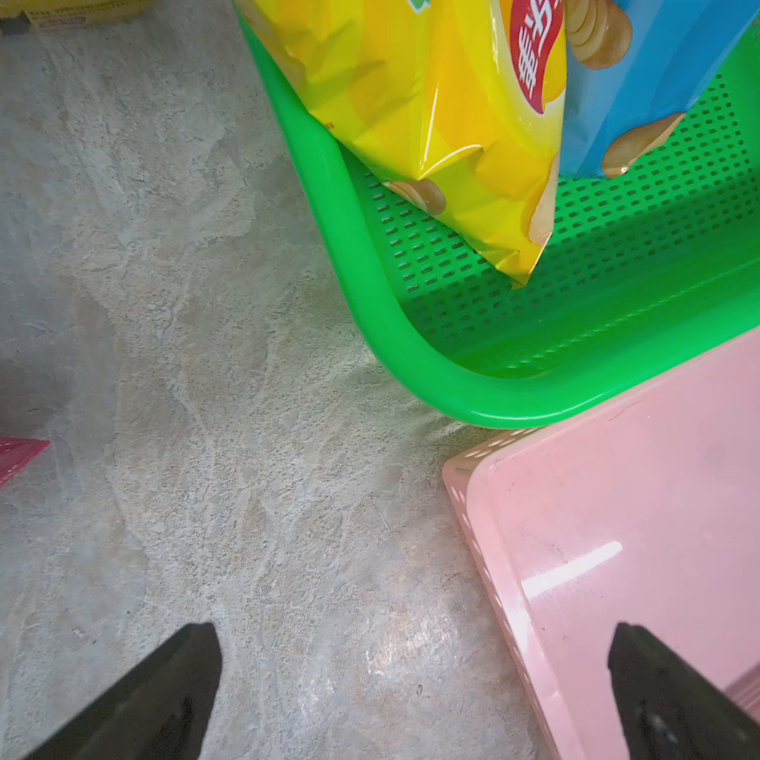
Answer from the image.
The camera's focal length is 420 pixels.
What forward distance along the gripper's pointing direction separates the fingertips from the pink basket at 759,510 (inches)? 6.4in
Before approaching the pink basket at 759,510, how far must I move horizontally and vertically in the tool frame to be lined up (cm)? 23.4cm right / 11.0cm down
